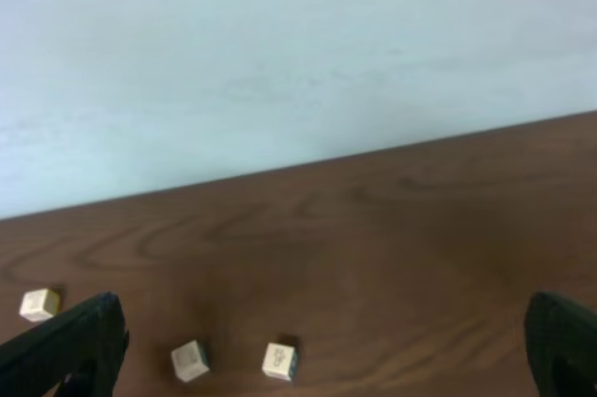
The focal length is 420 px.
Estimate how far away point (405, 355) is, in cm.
48.4
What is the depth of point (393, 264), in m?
0.558
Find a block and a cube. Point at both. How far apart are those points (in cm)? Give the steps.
Block: pixel (189, 360), depth ≈ 47.4 cm
Cube: pixel (42, 300), depth ≈ 53.9 cm
Difference across the image ≈ 21.9 cm
Depth difference = 53.9 - 47.4 = 6.5 cm
Distance = √(difference across the image² + depth difference²) = √(21.9² + 6.5²) = 22.8 cm
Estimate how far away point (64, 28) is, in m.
0.493
